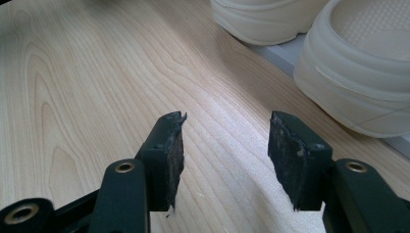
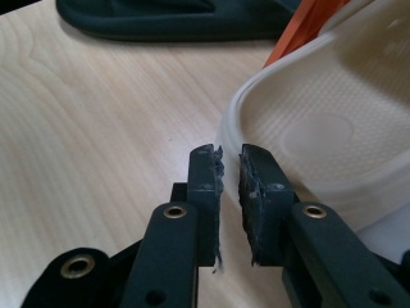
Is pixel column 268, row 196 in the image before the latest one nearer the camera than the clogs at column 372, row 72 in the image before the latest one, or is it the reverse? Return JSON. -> {"result": "clogs at column 372, row 72 in the image before the latest one"}
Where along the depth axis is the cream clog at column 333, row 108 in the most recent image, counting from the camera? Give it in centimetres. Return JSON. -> {"result_cm": 16.1}
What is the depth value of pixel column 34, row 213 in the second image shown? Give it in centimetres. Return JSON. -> {"result_cm": 16.8}
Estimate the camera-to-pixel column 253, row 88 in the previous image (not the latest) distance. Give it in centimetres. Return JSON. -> {"result_cm": 18.3}
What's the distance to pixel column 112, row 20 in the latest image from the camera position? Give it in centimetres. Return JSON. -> {"result_cm": 24.0}
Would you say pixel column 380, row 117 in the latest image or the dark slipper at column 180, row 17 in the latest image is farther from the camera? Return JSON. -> {"result": "dark slipper at column 180, row 17 in the latest image"}
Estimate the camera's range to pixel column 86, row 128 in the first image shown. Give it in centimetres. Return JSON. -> {"result_cm": 18.9}
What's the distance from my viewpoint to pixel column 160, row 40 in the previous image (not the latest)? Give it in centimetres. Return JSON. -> {"result_cm": 23.7}
